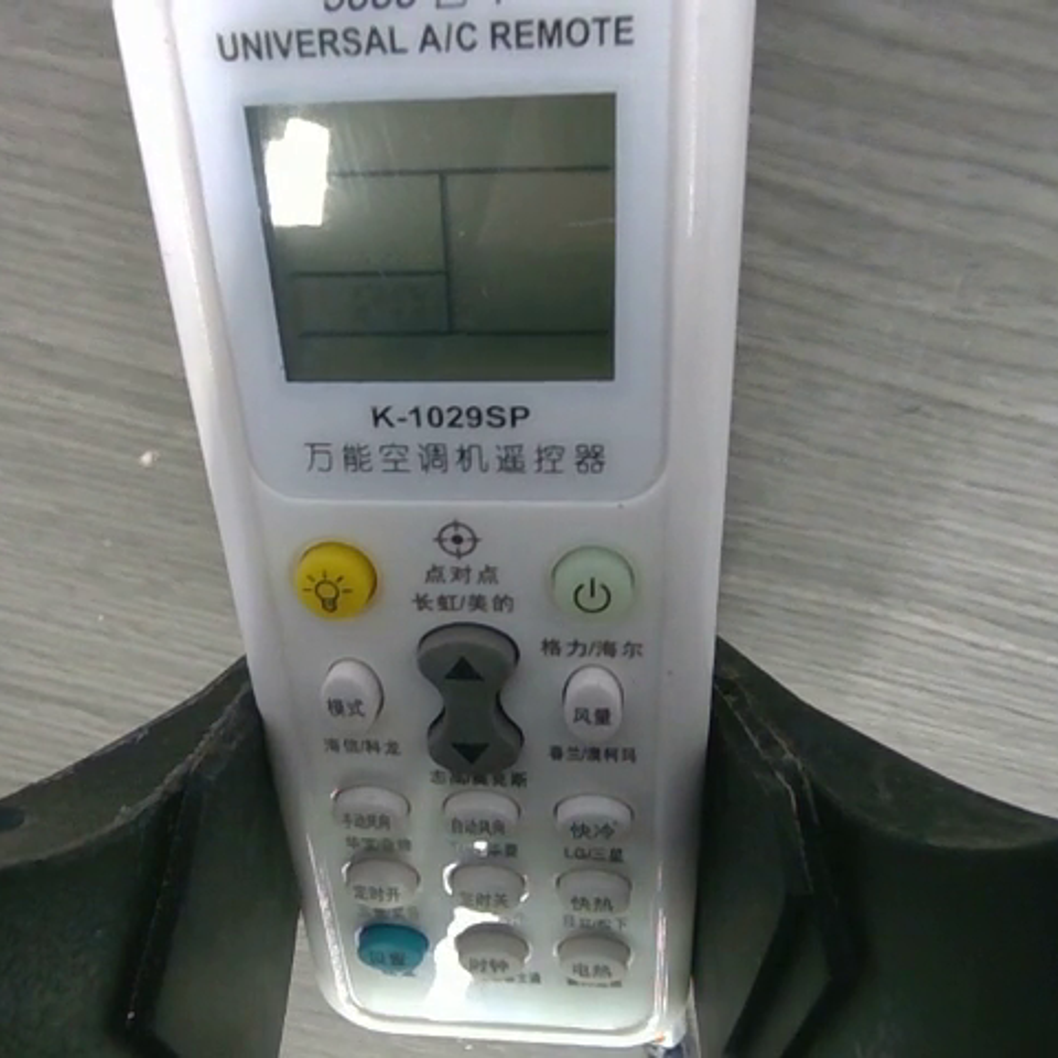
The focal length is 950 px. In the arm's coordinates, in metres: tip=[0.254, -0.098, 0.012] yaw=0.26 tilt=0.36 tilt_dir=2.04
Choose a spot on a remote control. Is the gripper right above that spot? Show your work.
Remote control: pixel (446, 170)
Spot straight below the gripper: (506, 648)
Error right in the picture ≈ -0.001 m
Error up in the picture ≈ 0.078 m
Picture right, in the arm's axes = (cos(yaw), sin(yaw)) = (cos(0.26), sin(0.26)) = (0.966, 0.257)
Picture up, in the arm's axes = (-sin(yaw), cos(yaw)) = (-0.257, 0.966)
Move = error right × picture right + error up × picture up = -0.001 × (0.966, 0.257) + 0.078 × (-0.257, 0.966) = (-0.021, 0.075) m
Target = tip + move = (0.254, -0.098) + (-0.021, 0.075) = (0.233, -0.023) m
Length of the move = √((-0.021)² + 0.075²) = 0.078 m
Lined up (within 0.02 m)? 0.078 ≥ 0.02, so no
